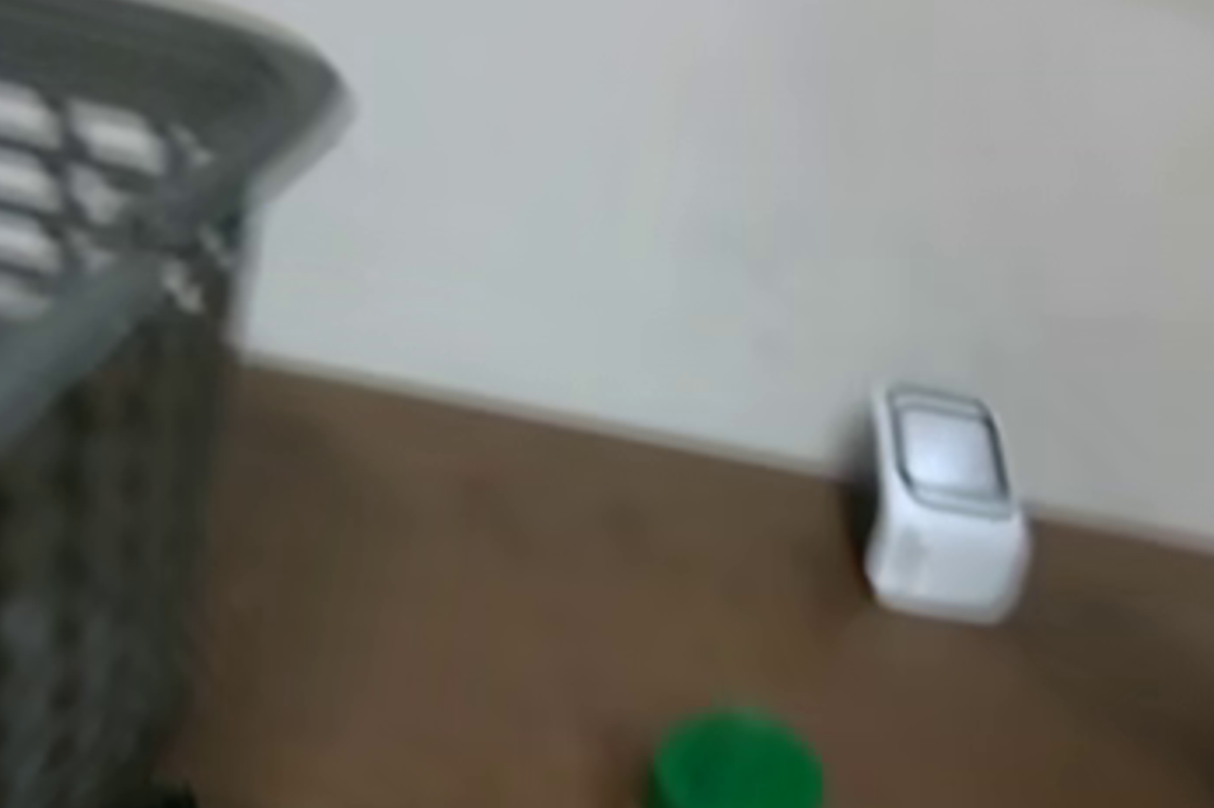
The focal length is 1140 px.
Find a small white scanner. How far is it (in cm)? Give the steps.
Pixel: (946, 543)
Opposite edges: (943, 616), (954, 396)
Span in the image = sqrt((954 - 943)^2 + (616 - 396)^2) = 220 px
Actual span: about 13.5 cm
Depth = focal length * actual span / span in the image = 1140 * 13.5 / 220 = 70.0 cm
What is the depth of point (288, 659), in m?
0.509
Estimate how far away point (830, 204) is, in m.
0.677
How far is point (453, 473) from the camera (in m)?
0.657
